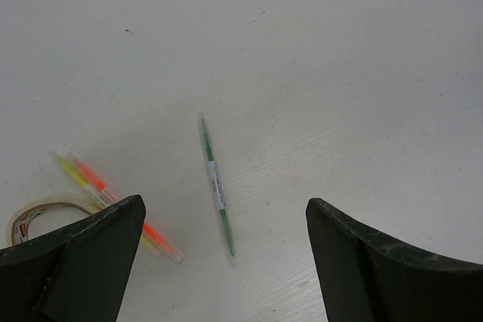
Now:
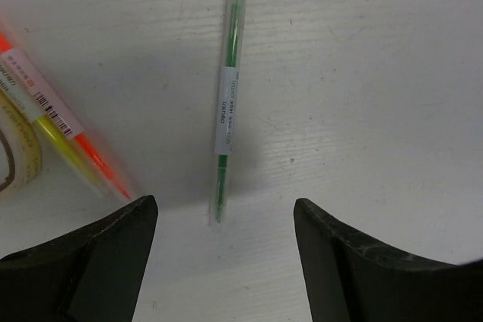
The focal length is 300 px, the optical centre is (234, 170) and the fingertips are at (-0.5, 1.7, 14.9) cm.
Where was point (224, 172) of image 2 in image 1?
[226, 220]
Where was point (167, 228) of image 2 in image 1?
[202, 272]
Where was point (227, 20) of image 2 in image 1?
[203, 140]
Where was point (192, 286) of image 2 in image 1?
[231, 317]
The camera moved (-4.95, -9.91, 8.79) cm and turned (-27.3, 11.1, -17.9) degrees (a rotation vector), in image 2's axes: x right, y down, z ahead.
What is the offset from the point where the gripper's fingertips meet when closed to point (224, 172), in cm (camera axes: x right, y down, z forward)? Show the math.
In image 1: (226, 220)
Lens distortion: small
Corrected for the turn = (226, 220) rotated by (27.3, -11.1, 17.9) degrees = (173, 60)
Disparity in y = 60 − 172 = -112 px
Pixels from centre = 60 − 170 = -110 px
Depth = (focal length × move down − pixels from centre × move ahead) ÷ disparity = (300 × (-9.91) − (-110) × 8.79) ÷ (-112) = (-2973 − (-966.9)) ÷ (-112) = -2006.1 ÷ (-112) = 17.9 cm
Right of the camera = (x − centre x) × depth ÷ focal length = (224 − 234) × 17.9 ÷ 300 = -0.6 cm
Down from the camera = (y − centre y) × depth ÷ focal length = (172 − 170) × 17.9 ÷ 300 = 0.1 cm
Offset = (right, down, depth) − fingertips = (-0.6, 0.1, 17.9) − (-0.5, 1.7, 14.9) = (-0.1, -1.6, 3.0) cm
Between the fingers? no
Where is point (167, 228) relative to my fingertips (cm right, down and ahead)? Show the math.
In image 1: (202, 272)
Lens distortion: small
Corrected for the turn = (202, 272) rotated by (27.3, -11.1, 17.9) degrees = (135, 104)
Disparity in y = 104 − 228 = -124 px
Pixels from centre = 104 − 170 = -66 px
Depth = (focal length × move down − pixels from centre × move ahead) ÷ disparity = (300 × (-9.91) − (-66) × 8.79) ÷ (-124) = (-2973 − (-580.14)) ÷ (-124) = -2392.86 ÷ (-124) = 19.3 cm
Right of the camera = (x − centre x) × depth ÷ focal length = (167 − 234) × 19.3 ÷ 300 = -4.3 cm
Down from the camera = (y − centre y) × depth ÷ focal length = (228 − 170) × 19.3 ÷ 300 = 3.7 cm
Offset = (right, down, depth) − fingertips = (-4.3, 3.7, 19.3) − (-0.5, 1.7, 14.9) = (-3.8, 2.0, 4.4) cm
Between the fingers? no
